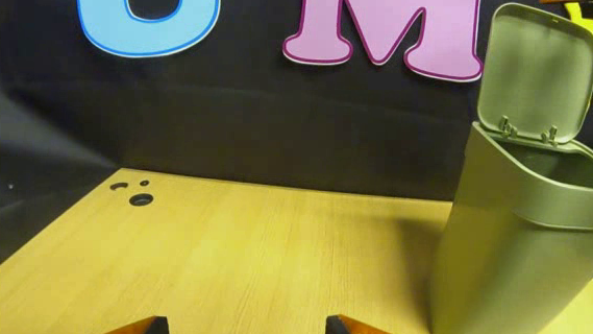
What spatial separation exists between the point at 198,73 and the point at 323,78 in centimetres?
22.7

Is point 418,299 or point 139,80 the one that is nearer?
point 418,299

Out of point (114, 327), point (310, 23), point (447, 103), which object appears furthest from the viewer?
point (447, 103)

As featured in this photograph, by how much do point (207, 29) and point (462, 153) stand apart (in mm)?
557

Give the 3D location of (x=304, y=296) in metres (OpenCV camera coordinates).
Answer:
(0.017, 0.213, 0.453)

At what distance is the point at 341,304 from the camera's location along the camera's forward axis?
1.448 ft

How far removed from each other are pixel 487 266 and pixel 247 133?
49.8 centimetres

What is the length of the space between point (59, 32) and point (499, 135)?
2.650 feet

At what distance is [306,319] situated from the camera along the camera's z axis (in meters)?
0.410

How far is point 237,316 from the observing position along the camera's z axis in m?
0.406

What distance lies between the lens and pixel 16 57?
527 mm

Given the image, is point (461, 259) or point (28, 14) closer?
point (461, 259)

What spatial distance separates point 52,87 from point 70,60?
9.5 cm

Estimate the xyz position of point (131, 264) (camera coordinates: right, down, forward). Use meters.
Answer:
(-0.263, 0.181, 0.472)

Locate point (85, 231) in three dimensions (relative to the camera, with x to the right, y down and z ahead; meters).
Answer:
(-0.398, 0.139, 0.535)

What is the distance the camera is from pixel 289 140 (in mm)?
649

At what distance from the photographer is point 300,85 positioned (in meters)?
0.578

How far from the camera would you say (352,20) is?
503mm

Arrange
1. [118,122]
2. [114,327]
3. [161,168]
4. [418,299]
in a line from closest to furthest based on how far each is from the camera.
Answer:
[114,327] < [418,299] < [118,122] < [161,168]

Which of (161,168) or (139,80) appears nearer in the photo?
(139,80)

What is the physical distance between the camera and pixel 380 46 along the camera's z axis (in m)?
0.522

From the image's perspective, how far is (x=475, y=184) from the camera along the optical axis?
35.8 cm

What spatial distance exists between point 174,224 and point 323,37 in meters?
0.470
